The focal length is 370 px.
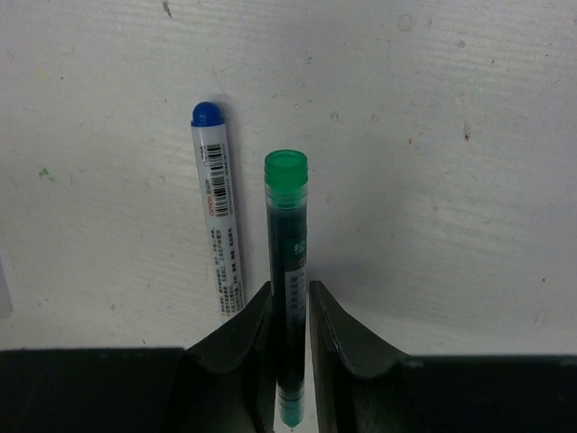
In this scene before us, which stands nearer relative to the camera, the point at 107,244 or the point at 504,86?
the point at 504,86

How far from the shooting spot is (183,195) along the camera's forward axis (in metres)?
0.148

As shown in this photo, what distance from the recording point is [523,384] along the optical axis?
31 millimetres

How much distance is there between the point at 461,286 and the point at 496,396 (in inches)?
4.75

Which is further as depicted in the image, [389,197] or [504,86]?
[389,197]

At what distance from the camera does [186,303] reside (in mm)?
171

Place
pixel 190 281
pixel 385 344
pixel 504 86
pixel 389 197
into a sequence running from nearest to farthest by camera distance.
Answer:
pixel 385 344
pixel 504 86
pixel 389 197
pixel 190 281

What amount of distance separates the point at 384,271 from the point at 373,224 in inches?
0.82

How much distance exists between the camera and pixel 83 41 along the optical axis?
130 mm

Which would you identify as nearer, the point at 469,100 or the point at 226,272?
the point at 469,100

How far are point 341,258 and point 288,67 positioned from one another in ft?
0.240

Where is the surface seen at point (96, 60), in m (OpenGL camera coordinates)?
(-0.068, 0.056, -0.132)

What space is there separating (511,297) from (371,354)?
95 mm

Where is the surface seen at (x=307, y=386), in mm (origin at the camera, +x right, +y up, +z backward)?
(9, -84, -179)

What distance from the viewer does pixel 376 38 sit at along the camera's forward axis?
0.368 ft

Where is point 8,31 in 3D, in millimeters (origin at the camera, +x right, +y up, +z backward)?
(-100, 66, -134)

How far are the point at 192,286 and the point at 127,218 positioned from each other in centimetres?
4.1

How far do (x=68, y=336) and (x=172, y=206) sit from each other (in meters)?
0.109

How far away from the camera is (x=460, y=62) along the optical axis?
0.110m

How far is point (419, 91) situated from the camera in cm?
11.6

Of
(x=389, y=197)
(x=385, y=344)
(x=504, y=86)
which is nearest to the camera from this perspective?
(x=385, y=344)

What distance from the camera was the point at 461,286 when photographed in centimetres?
14.1

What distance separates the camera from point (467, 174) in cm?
12.3
